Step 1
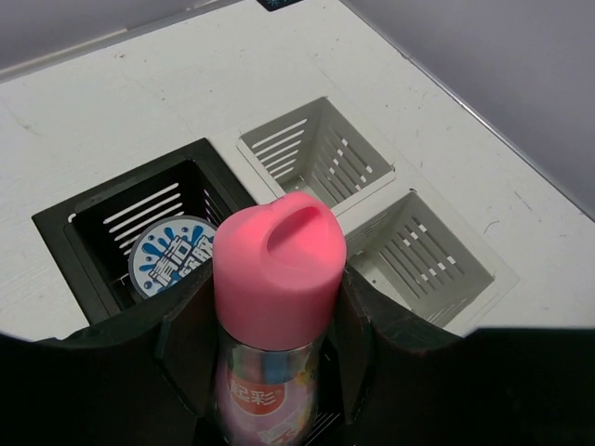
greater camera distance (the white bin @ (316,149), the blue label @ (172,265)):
The white bin.
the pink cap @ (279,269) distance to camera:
11 cm.
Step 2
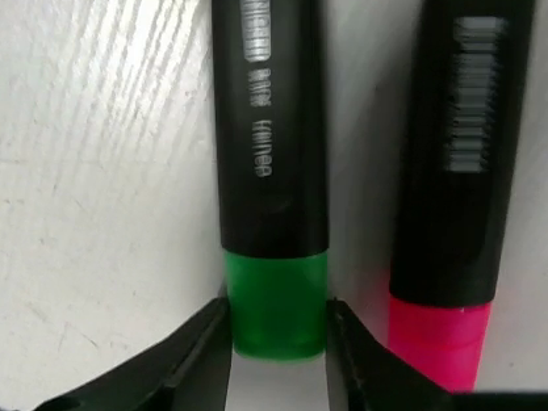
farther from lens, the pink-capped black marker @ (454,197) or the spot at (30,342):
The spot at (30,342).
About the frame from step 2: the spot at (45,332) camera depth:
16 cm.
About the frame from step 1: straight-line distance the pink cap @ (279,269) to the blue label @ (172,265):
14 cm.
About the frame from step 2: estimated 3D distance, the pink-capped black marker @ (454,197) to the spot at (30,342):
13 cm.
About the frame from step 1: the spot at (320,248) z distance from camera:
12 cm.
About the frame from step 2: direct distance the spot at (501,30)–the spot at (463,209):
4 cm.
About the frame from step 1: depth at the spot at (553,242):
40 cm.
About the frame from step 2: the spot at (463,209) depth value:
12 cm.
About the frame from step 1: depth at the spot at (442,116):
46 cm.
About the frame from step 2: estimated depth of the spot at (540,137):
13 cm.
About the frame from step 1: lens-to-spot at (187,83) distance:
42 cm.
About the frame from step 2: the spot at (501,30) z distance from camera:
11 cm.
